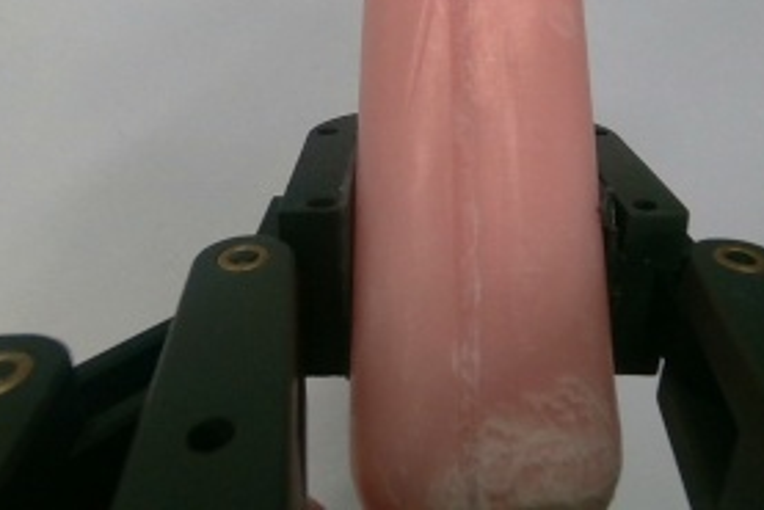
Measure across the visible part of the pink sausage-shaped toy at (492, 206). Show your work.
Physical size ~ 3.3 cm
Opposite edges: (357, 210), (597, 203)
Apparent size = sqrt((597 - 357)**2 + (210 - 203)**2) = 240 px
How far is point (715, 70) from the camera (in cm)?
21.5
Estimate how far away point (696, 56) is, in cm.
21.7
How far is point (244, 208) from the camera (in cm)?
18.6
